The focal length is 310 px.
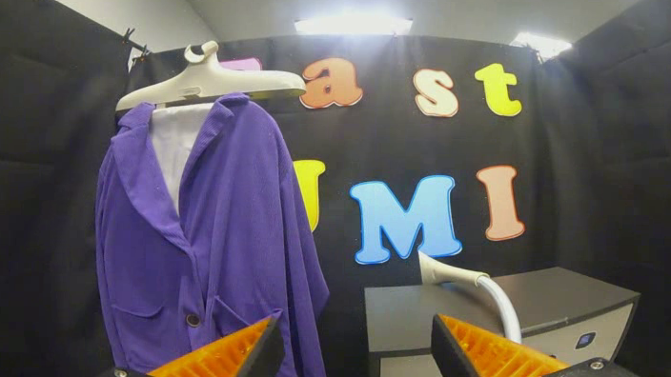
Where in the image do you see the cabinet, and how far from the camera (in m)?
(554, 301), 0.425 m

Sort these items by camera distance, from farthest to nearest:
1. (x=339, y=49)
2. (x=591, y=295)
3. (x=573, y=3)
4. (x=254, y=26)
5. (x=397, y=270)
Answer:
(x=254, y=26) → (x=573, y=3) → (x=339, y=49) → (x=397, y=270) → (x=591, y=295)

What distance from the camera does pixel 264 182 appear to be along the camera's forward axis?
0.437 meters

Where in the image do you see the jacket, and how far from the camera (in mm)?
[216,253], 393 mm

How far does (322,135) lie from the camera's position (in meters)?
1.051

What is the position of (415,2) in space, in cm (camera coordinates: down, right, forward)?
(-211.2, 75.1, 248.9)

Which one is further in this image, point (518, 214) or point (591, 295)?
point (518, 214)

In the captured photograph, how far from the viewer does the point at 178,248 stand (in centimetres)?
39.4

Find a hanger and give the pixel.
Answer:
[210,84]

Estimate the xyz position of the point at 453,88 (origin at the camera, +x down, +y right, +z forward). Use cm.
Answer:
(-44.4, 44.6, 108.1)

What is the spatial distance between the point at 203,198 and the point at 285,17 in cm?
327.0

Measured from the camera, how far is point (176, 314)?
380 mm

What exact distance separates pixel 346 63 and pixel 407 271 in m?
0.892

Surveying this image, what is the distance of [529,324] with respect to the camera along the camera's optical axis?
0.367 m

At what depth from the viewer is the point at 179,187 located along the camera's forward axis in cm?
42.5

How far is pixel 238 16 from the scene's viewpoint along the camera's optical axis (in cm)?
280.1

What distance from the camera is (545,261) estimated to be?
3.102ft

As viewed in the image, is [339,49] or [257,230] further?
[339,49]

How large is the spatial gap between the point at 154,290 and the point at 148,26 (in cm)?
244.1

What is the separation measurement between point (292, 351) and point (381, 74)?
106.2 centimetres
